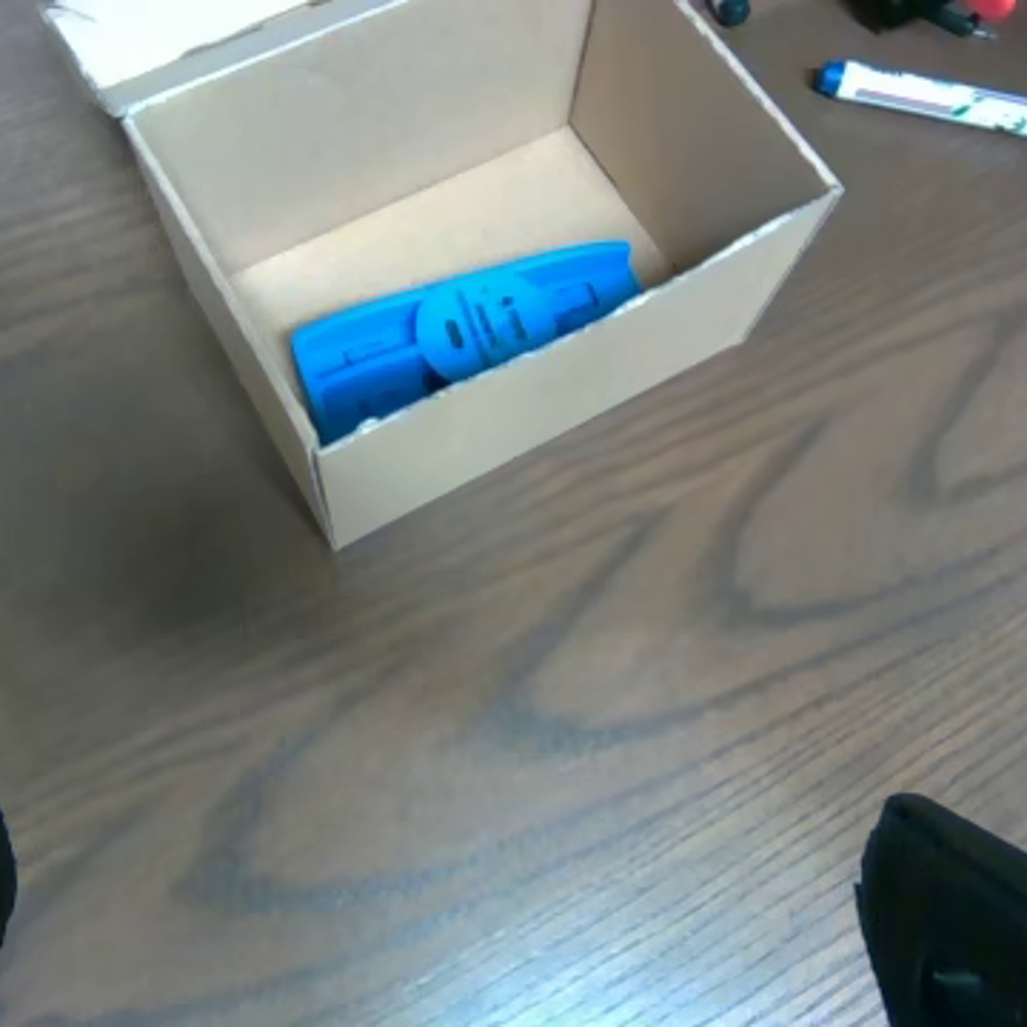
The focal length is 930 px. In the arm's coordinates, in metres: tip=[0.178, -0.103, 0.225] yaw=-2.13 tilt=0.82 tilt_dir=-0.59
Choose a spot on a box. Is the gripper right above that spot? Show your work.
Box: pixel (580, 389)
Spot straight below the gripper: (402, 856)
Gap right in the picture: about 0.060 m
Gap up in the picture: about 0.158 m
Picture right, in the arm's axes = (cos(yaw), sin(yaw)) = (cos(-2.13), sin(-2.13)) = (-0.531, -0.848)
Picture up, in the arm's axes = (-sin(yaw), cos(yaw)) = (0.848, -0.531)
Move = gap right * picture right + gap up * picture up = 0.060 * (-0.531, -0.848) + 0.158 * (0.848, -0.531) = (0.102, -0.135) m
Target = tip + move = (0.178, -0.103) + (0.102, -0.135) = (0.280, -0.238) m
Distance to move = sqrt(0.102^2 + (-0.135)^2) = 0.169 m
Lined up (within 0.02 m)? 0.169 >= 0.02, so no
